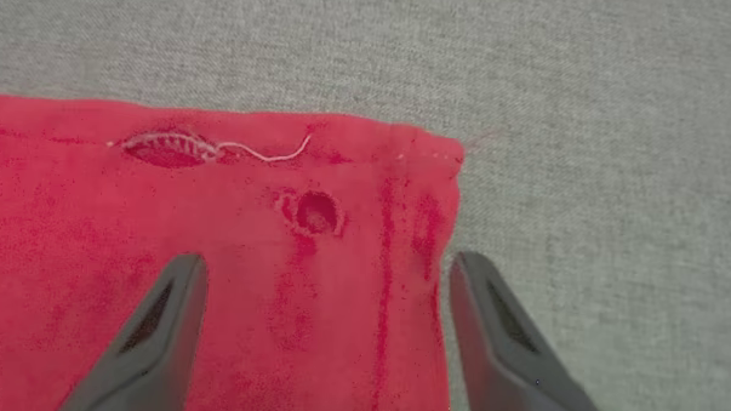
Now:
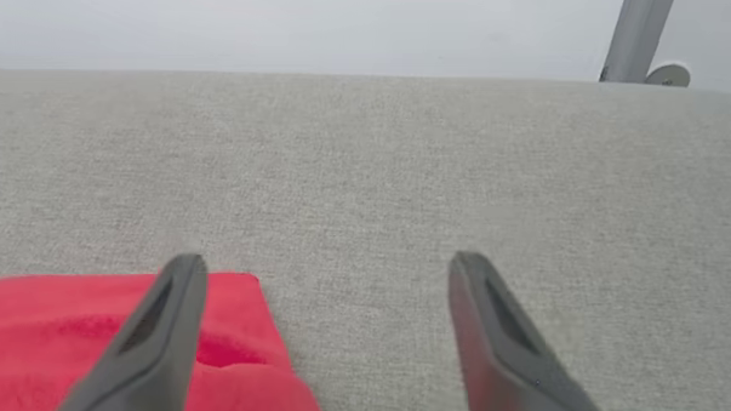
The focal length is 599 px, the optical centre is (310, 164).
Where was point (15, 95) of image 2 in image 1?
out of view
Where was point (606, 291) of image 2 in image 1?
out of view
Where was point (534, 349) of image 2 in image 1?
on the gripper
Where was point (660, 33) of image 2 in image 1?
out of view
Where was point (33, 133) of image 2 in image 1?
out of view
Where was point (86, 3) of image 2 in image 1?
out of view
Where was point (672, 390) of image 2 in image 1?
out of view
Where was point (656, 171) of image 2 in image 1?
out of view
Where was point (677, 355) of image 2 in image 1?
out of view
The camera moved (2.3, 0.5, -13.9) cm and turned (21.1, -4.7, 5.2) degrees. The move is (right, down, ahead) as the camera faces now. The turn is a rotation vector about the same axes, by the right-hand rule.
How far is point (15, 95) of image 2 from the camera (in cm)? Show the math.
In image 1: out of view, so can't triangulate
Estimated depth ≈ 43.0 cm
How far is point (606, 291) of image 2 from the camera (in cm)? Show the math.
In image 1: out of view, so can't triangulate
Estimated depth ≈ 26.8 cm
